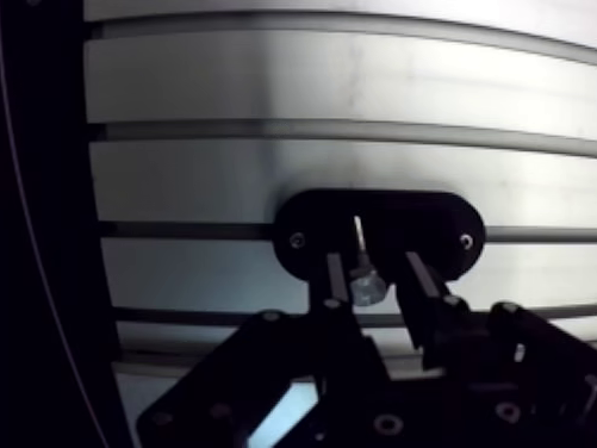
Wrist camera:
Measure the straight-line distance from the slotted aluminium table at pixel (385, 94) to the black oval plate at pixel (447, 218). approximately 0.066m
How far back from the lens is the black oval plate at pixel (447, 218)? approximately 0.212m
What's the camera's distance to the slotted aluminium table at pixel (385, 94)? approximately 0.200m
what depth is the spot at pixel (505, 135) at approximately 0.213m
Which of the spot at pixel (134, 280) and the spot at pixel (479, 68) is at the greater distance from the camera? the spot at pixel (134, 280)
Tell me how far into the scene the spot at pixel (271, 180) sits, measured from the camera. approximately 0.214m
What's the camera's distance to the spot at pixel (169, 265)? approximately 0.227m
